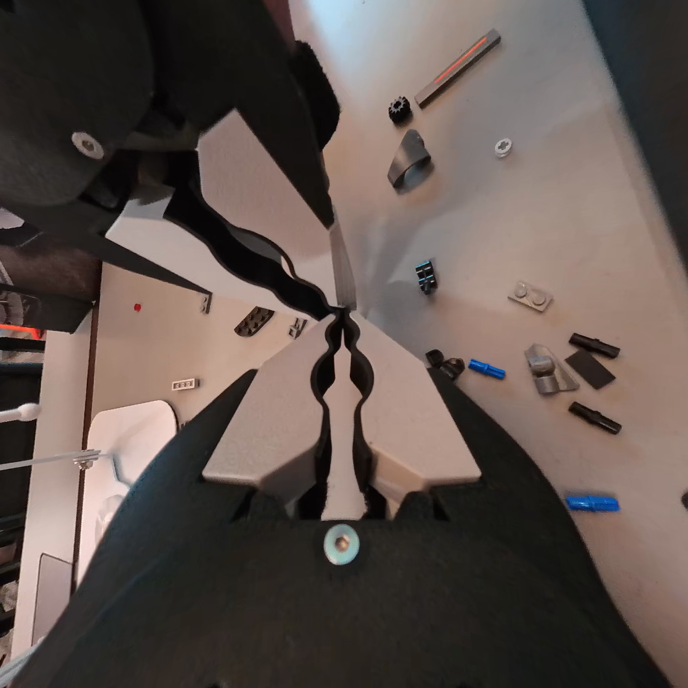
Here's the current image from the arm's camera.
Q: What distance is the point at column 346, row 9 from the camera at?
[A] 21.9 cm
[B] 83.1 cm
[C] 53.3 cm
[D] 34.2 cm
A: [A] 21.9 cm
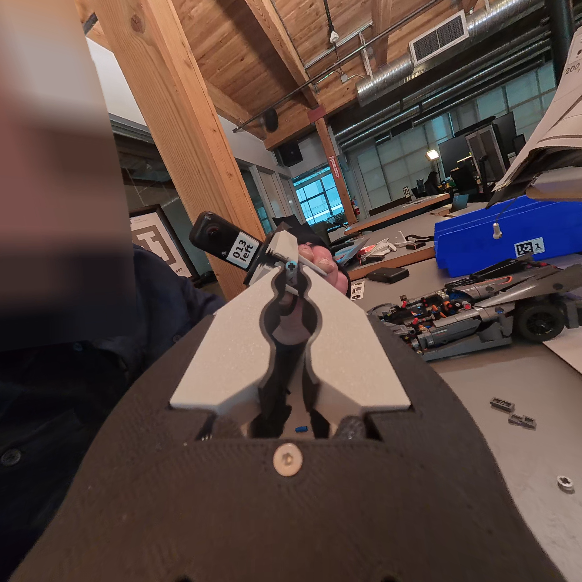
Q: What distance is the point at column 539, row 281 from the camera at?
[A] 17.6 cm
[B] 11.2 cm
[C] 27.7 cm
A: [C] 27.7 cm
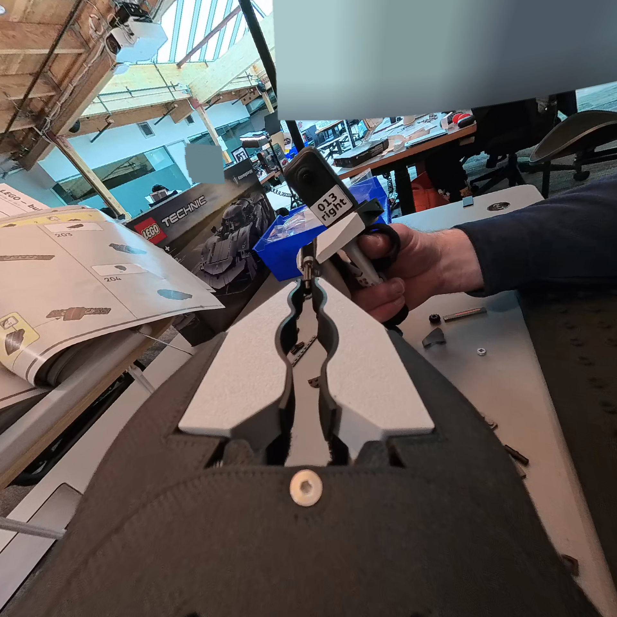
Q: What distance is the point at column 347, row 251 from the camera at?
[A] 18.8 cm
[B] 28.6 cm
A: [A] 18.8 cm
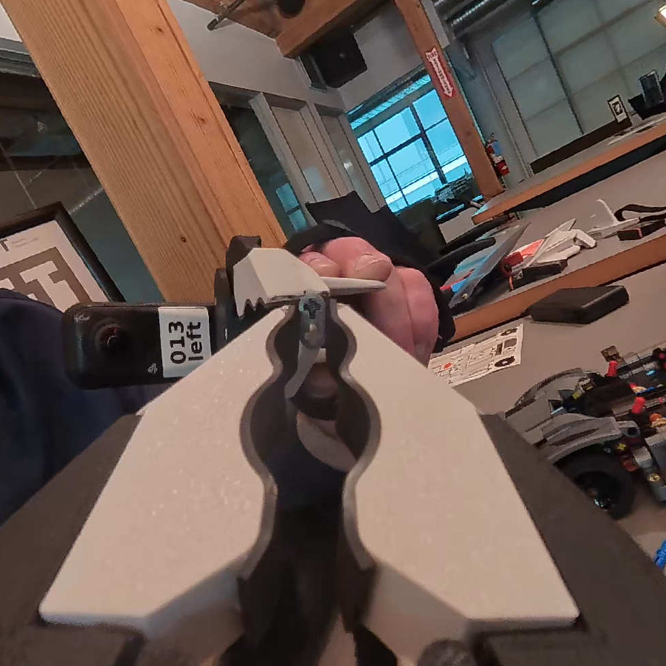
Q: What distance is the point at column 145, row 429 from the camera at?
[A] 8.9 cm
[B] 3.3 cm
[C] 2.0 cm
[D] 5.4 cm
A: [A] 8.9 cm
